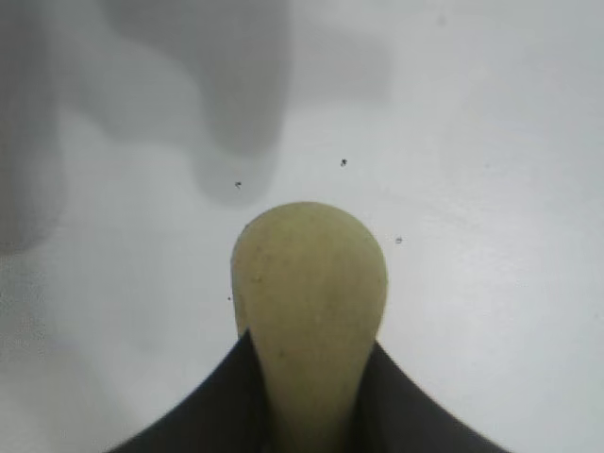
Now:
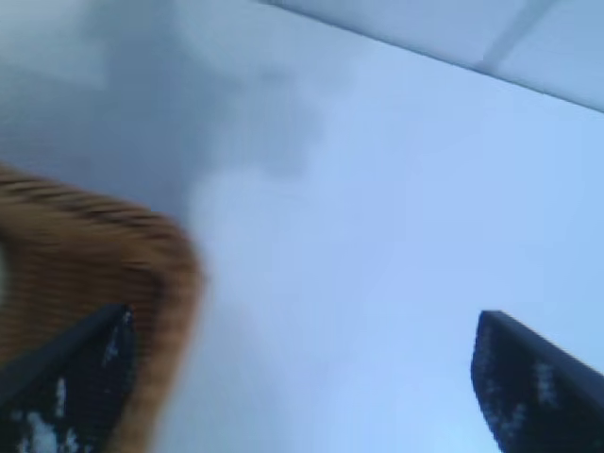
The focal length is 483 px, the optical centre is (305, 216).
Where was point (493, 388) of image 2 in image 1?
on the gripper
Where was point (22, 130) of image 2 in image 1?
out of view
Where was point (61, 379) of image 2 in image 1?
on the gripper
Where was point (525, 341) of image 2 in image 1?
on the gripper
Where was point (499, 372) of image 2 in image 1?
on the gripper
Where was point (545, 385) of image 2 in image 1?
on the gripper
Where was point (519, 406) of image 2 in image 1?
on the gripper
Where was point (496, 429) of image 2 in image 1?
on the gripper
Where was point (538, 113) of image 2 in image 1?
out of view
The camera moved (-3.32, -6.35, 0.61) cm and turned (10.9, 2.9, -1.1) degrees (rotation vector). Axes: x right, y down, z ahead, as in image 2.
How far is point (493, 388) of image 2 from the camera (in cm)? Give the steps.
Same point in image 1: it moves with the camera, so can't triangulate
Estimated depth ≈ 11.2 cm
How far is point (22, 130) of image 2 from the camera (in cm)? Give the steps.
Same point in image 1: out of view, so can't triangulate
Estimated depth ≈ 30.1 cm
